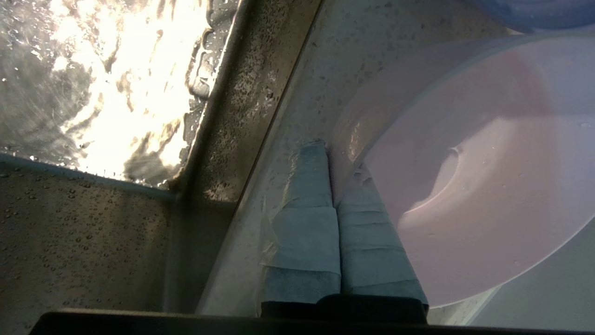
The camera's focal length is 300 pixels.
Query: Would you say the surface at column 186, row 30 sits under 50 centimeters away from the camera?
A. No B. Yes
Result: B.
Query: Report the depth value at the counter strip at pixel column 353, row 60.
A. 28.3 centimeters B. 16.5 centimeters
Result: B.
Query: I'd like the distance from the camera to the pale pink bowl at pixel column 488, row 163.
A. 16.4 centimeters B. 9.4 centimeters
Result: A.
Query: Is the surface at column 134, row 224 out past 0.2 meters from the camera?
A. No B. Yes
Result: B.
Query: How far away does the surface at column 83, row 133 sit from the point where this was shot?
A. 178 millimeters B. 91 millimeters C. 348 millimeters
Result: C.
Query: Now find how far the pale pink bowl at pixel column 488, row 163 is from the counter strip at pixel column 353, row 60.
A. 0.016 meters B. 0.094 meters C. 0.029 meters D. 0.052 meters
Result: B.
